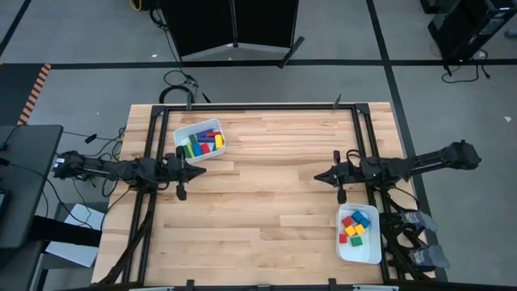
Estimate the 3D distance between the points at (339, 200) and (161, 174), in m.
0.601
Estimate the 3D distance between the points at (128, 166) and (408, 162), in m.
0.924
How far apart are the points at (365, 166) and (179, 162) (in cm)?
62.3
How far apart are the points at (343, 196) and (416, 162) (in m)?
0.258
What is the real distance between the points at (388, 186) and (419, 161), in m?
0.138
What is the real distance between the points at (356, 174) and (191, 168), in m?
0.565
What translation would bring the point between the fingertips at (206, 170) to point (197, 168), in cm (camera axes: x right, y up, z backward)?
-2.9, 0.7, 1.1
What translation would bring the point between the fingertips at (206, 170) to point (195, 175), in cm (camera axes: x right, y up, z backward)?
-3.6, -1.9, 0.6
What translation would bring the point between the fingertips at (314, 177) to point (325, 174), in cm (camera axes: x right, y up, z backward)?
3.6, 1.4, 1.8
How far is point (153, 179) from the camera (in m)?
0.860
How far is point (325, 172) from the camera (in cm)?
91.7
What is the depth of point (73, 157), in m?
0.841
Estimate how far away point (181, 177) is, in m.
0.869
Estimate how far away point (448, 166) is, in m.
0.859
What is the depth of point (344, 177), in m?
0.829
